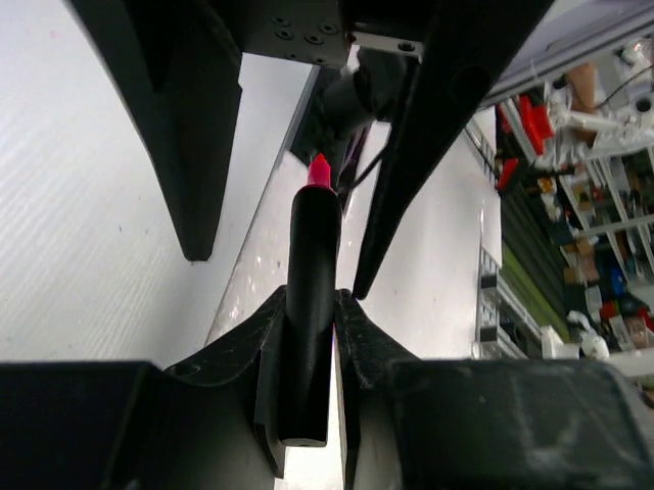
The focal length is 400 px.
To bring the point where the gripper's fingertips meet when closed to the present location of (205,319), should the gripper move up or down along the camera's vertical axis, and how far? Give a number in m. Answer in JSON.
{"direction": "down", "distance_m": 0.037}

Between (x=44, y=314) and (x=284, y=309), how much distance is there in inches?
7.63

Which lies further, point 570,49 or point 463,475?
point 570,49

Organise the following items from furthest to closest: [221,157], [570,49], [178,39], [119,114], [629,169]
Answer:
1. [629,169]
2. [570,49]
3. [119,114]
4. [221,157]
5. [178,39]

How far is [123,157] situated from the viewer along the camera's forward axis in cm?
29.0

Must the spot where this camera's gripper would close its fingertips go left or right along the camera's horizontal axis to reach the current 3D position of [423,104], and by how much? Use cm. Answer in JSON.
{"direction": "right", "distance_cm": 2.7}

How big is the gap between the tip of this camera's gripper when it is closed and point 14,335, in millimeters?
187

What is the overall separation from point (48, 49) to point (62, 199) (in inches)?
4.16

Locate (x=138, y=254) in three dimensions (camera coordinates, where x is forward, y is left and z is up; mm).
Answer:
(283, 136, -3)

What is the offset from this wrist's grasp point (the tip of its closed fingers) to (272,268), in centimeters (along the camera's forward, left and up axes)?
(22.6, 4.8, -0.1)

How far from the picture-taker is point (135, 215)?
288 mm

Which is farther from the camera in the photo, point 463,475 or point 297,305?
point 297,305

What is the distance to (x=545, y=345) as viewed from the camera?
2.797 ft

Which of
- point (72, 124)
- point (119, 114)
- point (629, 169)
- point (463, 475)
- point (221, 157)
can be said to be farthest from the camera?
point (629, 169)

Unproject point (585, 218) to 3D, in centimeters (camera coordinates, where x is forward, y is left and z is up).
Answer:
(474.4, -305.4, 38.1)

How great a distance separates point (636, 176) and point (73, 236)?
17.662ft

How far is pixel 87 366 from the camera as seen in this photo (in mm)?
34

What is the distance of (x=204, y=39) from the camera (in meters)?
0.109

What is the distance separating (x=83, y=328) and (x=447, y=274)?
0.550 meters

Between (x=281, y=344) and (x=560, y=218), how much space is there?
5.472m

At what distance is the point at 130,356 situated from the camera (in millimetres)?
263

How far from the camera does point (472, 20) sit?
74 mm

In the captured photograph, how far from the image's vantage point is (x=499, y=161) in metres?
1.070

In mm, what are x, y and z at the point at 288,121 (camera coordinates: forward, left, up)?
(442, 46, 143)

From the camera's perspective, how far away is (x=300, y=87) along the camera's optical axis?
1.551ft

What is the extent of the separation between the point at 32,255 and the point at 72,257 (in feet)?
0.069

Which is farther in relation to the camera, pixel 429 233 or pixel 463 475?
pixel 429 233
